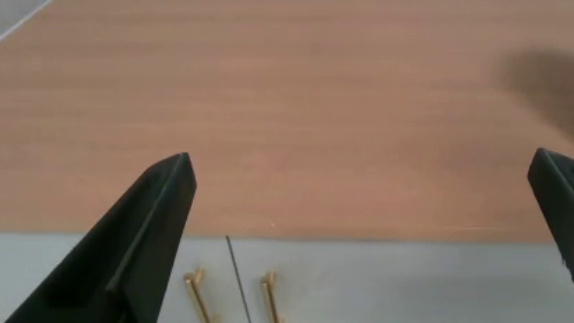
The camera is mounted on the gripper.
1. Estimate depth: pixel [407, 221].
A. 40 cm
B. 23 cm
A. 40 cm
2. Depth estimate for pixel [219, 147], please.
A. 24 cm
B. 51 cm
B. 51 cm
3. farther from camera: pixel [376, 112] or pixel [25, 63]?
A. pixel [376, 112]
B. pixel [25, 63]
B. pixel [25, 63]
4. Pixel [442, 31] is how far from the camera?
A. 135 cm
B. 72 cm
B. 72 cm
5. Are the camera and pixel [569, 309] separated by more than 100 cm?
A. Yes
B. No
B. No
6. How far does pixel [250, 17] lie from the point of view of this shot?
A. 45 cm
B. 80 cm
B. 80 cm
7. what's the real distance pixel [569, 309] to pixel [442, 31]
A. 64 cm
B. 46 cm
B. 46 cm
